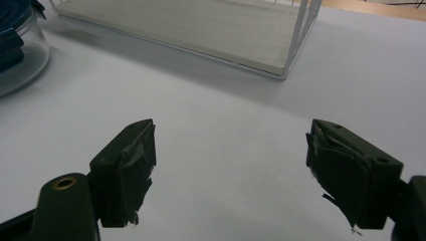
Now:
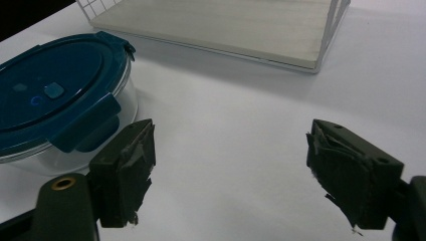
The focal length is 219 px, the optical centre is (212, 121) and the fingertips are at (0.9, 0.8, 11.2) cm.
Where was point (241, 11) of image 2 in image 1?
[214, 13]
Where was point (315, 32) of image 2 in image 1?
[284, 41]
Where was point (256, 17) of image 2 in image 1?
[229, 20]
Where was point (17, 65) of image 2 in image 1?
out of view
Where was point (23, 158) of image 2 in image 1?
out of view
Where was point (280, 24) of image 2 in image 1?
[252, 30]
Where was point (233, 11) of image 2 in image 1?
[206, 12]
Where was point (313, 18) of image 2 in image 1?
[283, 27]
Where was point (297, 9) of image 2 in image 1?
[268, 17]
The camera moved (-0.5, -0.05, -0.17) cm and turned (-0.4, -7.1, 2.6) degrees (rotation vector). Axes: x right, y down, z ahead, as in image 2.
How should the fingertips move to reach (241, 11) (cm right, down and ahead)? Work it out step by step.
In image 1: (214, 13)
Lens distortion: small
Corrected for the turn = (214, 13) rotated by (0.4, 7.1, -2.6) degrees = (236, 10)
Disparity in x = 236 - 241 = -5 px, too small to triangulate
Depth by eye: about 31.3 cm
Right of the camera: about 4.3 cm
Down from the camera: about -15.8 cm
Offset = (right, down, depth) - fingertips = (4.3, -15.8, 31.3) - (0.9, 0.8, 11.2) = (3.4, -16.6, 20.1) cm
Between the fingers? no
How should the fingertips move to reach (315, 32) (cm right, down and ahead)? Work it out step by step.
In image 1: (284, 41)
Lens distortion: small
Corrected for the turn = (284, 41) rotated by (0.4, 7.1, -2.6) degrees = (312, 31)
Disparity in x = 312 - 315 = -3 px, too small to triangulate
Depth by eye: about 25.0 cm
Right of the camera: about 12.0 cm
Down from the camera: about -10.2 cm
Offset = (right, down, depth) - fingertips = (12.0, -10.2, 25.0) - (0.9, 0.8, 11.2) = (11.1, -11.0, 13.8) cm
Between the fingers? no
